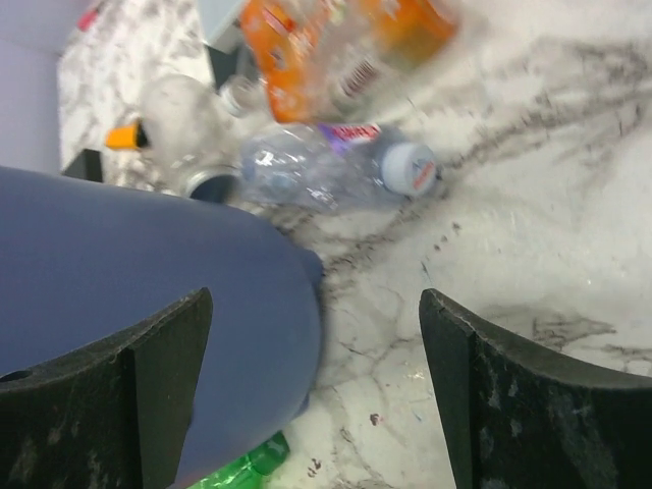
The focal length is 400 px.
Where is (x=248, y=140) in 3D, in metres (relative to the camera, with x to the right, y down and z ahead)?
(-0.080, -0.106, 0.392)

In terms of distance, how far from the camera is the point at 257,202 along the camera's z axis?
37.8cm

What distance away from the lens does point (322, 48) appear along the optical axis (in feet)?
0.882

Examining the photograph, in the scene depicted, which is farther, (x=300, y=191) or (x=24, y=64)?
(x=24, y=64)

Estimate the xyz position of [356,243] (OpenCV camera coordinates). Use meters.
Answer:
(0.021, -0.003, 0.310)

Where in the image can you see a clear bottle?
(326,168)

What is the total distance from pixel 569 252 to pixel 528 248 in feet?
0.071

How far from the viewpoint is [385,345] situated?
11.53 inches

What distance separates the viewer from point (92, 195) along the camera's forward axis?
211mm

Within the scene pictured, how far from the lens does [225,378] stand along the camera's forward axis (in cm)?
22.5

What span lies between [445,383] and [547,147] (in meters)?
0.170

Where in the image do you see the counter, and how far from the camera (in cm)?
(530, 203), 23.1 cm

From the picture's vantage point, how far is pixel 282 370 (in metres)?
0.267

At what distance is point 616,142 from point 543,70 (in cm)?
5.8

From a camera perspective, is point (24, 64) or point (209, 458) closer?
point (209, 458)

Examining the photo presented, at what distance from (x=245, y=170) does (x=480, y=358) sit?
30.6 centimetres

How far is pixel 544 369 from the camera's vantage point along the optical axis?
0.074 meters

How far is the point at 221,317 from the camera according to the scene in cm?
22.6

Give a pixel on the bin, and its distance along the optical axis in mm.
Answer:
[123, 265], 193 mm
